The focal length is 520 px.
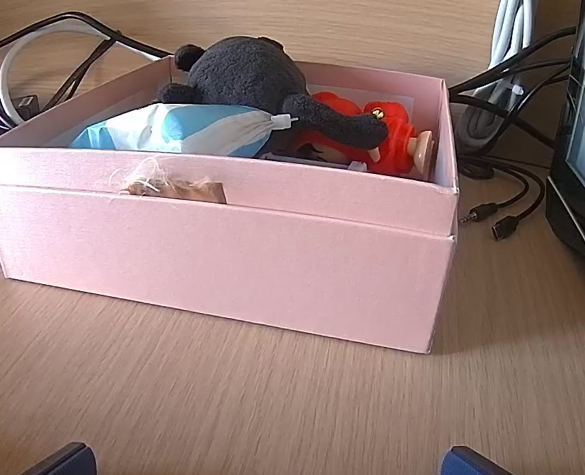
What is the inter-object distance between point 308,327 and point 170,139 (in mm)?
93

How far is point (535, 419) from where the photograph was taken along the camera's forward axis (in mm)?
172

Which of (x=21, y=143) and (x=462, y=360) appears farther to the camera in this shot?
(x=21, y=143)

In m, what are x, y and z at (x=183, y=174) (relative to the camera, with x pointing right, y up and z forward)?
(-0.039, 0.024, 0.191)

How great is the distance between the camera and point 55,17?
36.7 cm

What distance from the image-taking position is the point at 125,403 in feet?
0.568

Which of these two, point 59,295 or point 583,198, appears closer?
point 59,295

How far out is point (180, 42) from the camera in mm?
409

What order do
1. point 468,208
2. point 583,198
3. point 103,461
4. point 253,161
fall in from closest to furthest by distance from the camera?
point 103,461 → point 253,161 → point 583,198 → point 468,208

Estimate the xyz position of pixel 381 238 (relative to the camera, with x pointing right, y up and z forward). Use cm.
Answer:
(3.1, 0.0, 18.6)

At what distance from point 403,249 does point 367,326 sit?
35 millimetres

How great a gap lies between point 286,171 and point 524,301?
0.438 ft

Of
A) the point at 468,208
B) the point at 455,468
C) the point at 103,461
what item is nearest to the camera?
the point at 455,468

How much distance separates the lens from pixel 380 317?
0.199 meters

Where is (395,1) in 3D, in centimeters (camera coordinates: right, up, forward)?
(7.5, 17.7, 36.4)

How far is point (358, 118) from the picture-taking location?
284 millimetres

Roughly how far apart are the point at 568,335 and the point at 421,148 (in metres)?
0.139

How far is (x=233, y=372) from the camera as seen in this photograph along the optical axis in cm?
19.0

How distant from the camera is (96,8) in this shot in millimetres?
404

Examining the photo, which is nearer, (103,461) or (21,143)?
(103,461)

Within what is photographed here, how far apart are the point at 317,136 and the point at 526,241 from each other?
13.3 cm

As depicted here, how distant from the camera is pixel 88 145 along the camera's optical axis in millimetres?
234
